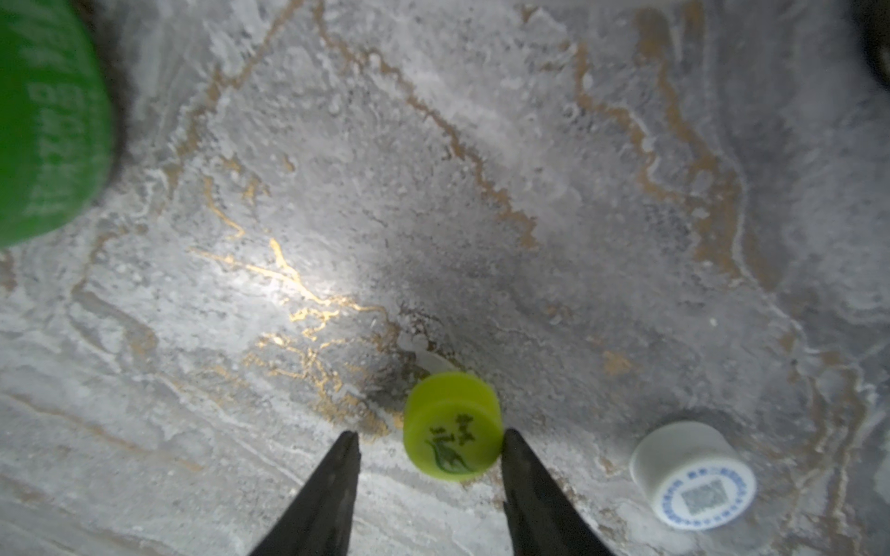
If you stuck a marker halfway between the green bottle located at (75, 132) and the white cap located at (696, 483), which side of the marker would the white cap located at (696, 483) be on, left or right?
=> Right.
If you crop this photo from the bottom edge upward, is the yellow cap located at (452, 408) the last of the two to be cut away, compared with the green bottle located at (75, 132)?
=> No.
Suppose the robot spins its wrist half a turn around the camera's viewing axis. Would the green bottle located at (75, 132) then appear left or right of the white cap located at (696, 483)?
=> Right.
Moving your eyes downward from the top of the picture, which do you hit first: the white cap located at (696, 483) or the green bottle located at (75, 132)?
=> The green bottle.
